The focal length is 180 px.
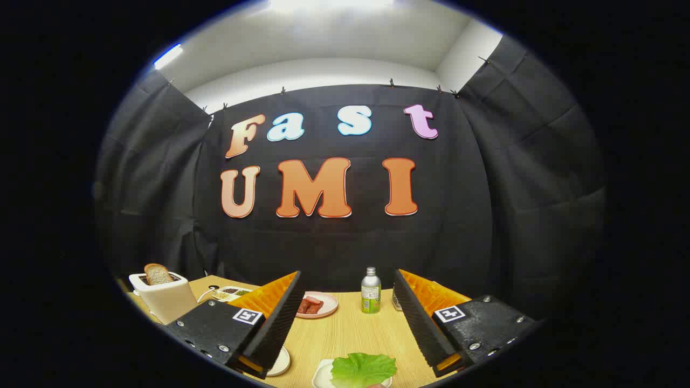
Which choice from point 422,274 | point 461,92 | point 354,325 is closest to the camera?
point 354,325

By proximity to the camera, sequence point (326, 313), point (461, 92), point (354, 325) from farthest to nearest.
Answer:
1. point (461, 92)
2. point (326, 313)
3. point (354, 325)

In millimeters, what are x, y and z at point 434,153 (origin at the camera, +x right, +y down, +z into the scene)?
(484, -308, 895)

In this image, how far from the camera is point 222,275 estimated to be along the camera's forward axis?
0.855m

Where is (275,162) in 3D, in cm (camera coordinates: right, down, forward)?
(-42.3, -25.1, 92.0)

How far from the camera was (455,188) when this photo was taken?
2.787ft

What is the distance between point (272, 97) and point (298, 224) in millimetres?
1148

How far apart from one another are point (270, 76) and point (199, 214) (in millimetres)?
1670

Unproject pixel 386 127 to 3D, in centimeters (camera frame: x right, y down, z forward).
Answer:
(21.6, -49.2, 93.5)

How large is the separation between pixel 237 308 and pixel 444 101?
1.524 metres

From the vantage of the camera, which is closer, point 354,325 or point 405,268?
point 354,325

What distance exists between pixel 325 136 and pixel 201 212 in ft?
3.364

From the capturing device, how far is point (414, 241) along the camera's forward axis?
0.814 metres

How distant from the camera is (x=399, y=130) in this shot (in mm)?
929

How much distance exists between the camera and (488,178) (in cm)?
83.0

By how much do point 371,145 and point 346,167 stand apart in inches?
7.97

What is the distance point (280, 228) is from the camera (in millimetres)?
851

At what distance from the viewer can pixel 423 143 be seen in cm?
90.9

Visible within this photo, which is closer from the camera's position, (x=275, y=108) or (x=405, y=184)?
(x=405, y=184)

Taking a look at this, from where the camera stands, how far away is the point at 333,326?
0.403 metres

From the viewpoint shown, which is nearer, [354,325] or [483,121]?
[354,325]

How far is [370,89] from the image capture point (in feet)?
3.360

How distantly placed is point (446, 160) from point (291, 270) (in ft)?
3.588
